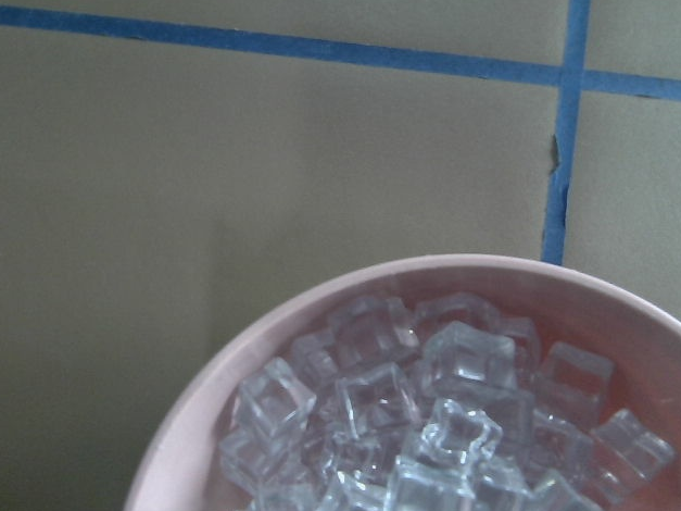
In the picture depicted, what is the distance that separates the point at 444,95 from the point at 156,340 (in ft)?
0.597

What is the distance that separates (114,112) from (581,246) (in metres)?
0.235

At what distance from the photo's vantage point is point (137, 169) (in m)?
0.245

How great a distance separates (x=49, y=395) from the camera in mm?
242

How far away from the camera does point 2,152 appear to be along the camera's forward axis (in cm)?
24.7

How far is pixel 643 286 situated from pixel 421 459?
0.143 metres

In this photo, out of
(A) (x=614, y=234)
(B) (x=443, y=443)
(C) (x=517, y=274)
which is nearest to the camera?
(C) (x=517, y=274)

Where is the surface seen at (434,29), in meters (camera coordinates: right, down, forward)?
(0.046, -0.109, 0.243)

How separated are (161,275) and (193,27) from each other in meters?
0.123

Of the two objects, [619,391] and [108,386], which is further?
[108,386]

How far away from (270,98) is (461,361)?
0.153 metres

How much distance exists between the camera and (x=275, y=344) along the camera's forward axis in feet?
0.588

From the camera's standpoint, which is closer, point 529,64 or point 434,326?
point 434,326

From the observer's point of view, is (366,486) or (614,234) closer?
(366,486)

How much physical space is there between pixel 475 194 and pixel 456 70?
0.061 m

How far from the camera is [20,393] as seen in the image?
0.242 metres

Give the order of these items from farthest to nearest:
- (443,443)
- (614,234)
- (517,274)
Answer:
(614,234)
(443,443)
(517,274)

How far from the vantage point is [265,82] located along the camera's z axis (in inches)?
9.64

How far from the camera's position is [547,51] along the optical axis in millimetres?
241

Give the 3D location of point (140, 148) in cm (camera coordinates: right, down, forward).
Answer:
(-9.8, -5.2, 24.5)

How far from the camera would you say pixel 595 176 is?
0.783ft

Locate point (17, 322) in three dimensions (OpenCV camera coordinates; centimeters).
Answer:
(-15.7, 3.2, 24.4)

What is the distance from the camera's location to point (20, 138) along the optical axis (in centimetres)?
24.7
